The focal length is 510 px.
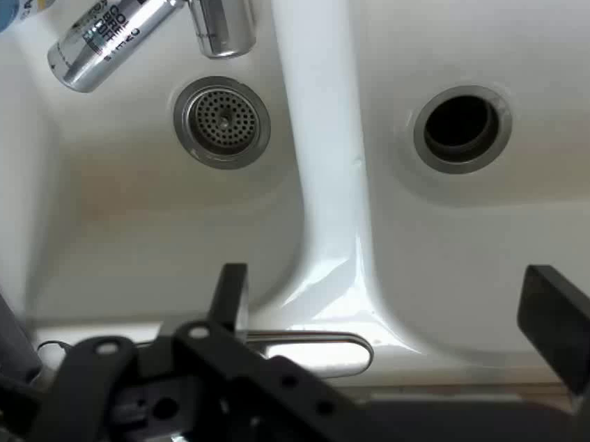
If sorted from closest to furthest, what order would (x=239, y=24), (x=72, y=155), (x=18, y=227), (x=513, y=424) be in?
(x=513, y=424) < (x=239, y=24) < (x=18, y=227) < (x=72, y=155)

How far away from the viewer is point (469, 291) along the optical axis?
0.45 metres

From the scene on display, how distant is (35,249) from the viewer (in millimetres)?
433

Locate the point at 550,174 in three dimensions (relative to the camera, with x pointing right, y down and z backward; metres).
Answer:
(0.227, -0.042, -0.460)

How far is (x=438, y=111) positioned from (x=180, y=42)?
0.22 metres

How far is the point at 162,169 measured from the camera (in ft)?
1.53

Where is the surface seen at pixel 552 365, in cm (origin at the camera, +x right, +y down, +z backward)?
(7.2, 4.0, -14.3)

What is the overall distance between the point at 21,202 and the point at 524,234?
0.44 meters

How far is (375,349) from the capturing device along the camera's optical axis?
45.1 centimetres

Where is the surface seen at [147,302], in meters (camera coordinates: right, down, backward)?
(-0.121, 0.067, -0.415)

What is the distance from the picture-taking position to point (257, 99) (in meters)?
0.42

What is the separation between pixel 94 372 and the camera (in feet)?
0.32

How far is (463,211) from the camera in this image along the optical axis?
0.48 meters

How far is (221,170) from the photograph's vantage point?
18.22 inches

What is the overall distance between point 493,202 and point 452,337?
0.14 m

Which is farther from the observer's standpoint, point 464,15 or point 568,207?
point 568,207

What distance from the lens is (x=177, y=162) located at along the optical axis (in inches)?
18.12

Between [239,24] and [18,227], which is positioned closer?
[239,24]

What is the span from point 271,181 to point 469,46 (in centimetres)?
19.6

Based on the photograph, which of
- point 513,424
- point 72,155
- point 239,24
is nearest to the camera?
point 513,424

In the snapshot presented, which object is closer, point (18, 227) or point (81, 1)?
point (81, 1)

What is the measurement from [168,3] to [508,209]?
0.34 m

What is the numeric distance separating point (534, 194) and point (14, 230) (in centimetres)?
45.3
